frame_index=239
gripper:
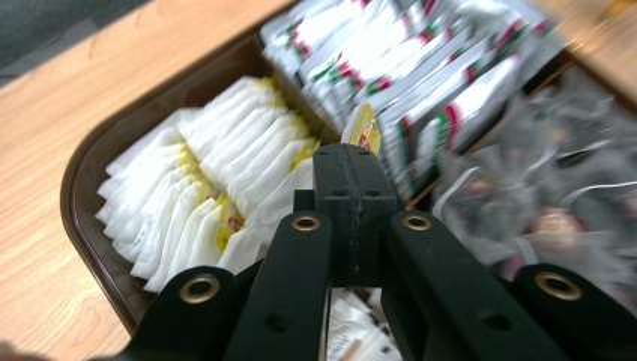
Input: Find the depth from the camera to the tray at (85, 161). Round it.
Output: around 16 centimeters
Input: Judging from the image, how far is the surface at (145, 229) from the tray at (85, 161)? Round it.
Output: around 4 centimeters
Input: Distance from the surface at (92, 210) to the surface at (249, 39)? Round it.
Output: around 12 centimeters
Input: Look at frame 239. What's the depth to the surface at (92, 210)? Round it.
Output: around 16 centimeters
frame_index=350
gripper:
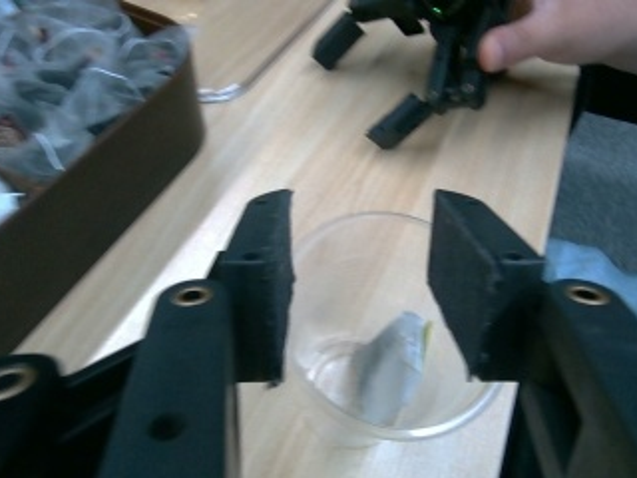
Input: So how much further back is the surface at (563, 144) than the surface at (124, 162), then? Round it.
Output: around 9 centimeters
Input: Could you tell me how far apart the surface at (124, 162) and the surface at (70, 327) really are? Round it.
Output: around 9 centimeters
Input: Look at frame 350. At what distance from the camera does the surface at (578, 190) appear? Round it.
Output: around 112 centimeters
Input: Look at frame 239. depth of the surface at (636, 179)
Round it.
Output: around 15 centimeters
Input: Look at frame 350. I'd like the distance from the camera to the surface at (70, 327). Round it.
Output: around 21 centimeters
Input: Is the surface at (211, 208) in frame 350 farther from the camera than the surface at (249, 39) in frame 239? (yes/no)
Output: yes
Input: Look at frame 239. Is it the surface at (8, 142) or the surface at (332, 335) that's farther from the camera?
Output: the surface at (8, 142)
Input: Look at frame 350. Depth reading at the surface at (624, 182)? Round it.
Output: around 114 centimeters
